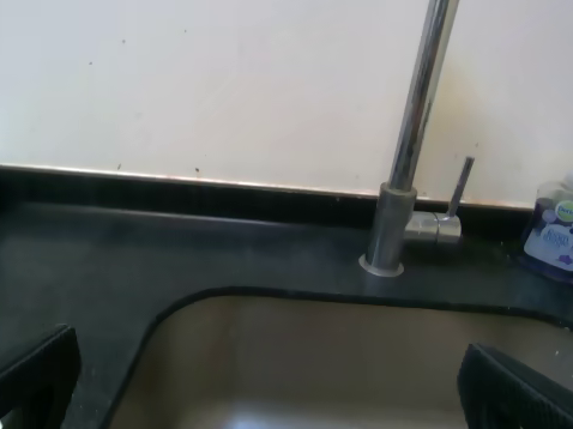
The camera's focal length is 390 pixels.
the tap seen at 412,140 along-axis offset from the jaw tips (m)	0.280
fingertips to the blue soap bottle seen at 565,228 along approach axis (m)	0.285
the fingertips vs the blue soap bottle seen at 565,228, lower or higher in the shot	lower
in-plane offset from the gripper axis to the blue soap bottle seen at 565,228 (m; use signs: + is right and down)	[+0.300, +0.124]
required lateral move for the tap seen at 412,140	right
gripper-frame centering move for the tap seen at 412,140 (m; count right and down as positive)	[+0.126, +0.032]
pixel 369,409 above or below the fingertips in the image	below
